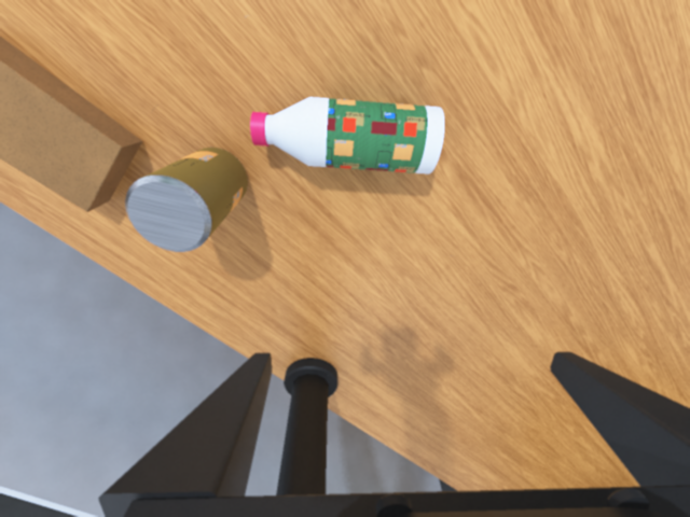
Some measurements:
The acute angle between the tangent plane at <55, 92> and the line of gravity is 1°.
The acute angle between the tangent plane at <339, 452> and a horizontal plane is 90°.
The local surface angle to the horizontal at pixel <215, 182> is 90°.
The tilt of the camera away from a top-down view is 30°.
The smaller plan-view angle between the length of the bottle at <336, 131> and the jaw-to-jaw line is 2°.
